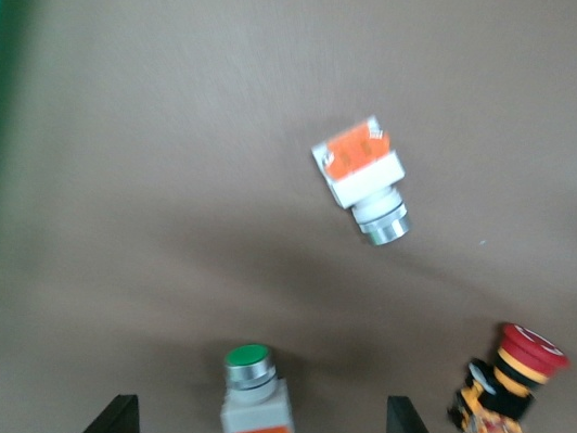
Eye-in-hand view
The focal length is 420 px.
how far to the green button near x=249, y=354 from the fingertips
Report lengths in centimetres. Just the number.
8.8
